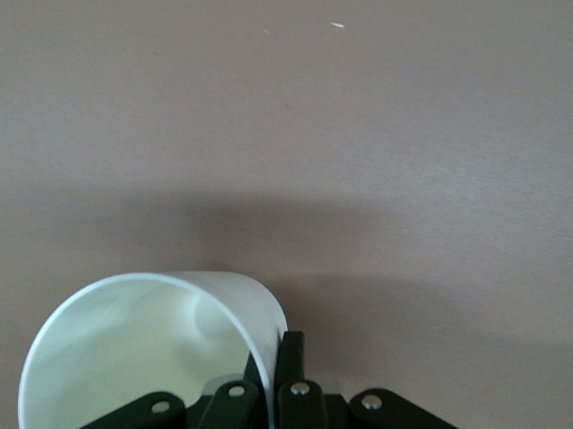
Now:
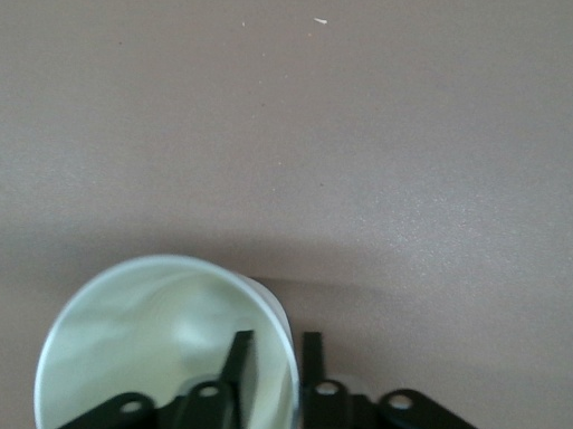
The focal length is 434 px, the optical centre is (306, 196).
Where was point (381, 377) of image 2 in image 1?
[397, 342]
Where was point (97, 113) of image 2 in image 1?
[140, 118]
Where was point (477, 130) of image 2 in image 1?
[483, 124]
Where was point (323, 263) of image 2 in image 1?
[345, 246]
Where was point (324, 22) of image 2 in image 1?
[341, 26]
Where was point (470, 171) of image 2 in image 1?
[476, 162]
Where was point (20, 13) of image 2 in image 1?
[65, 28]
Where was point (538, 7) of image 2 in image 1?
[543, 3]
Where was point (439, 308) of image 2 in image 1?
[447, 284]
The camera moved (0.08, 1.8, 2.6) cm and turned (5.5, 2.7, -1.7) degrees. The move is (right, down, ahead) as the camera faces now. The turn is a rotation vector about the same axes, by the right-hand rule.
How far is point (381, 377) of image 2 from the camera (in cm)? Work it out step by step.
Same point in image 1: (397, 342)
Lens distortion: small
With the camera's turn undone = (397, 342) rotated by (-5.5, -2.7, 1.7) degrees = (374, 391)
Shift in y = 391 - 377 = 14 px
Pixels from centre = 391 - 196 = 195 px
Depth = (focal length * move down - pixels from centre * move ahead) / shift = (434 * 1.8 - 195 * 2.6) / 14 = (781.2 - 507) / 14 = 274.2 / 14 = 19.6 cm
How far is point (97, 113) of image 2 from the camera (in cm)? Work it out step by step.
Same point in image 1: (140, 118)
Lens distortion: small
With the camera's turn undone = (140, 118) rotated by (-5.5, -2.7, 1.7) degrees = (120, 154)
Shift in y = 154 - 113 = 41 px
Pixels from centre = 154 - 196 = -42 px
Depth = (focal length * move down - pixels from centre * move ahead) / shift = (434 * 1.8 - (-42) * 2.6) / 41 = (781.2 - (-109.2)) / 41 = 890.4 / 41 = 21.7 cm
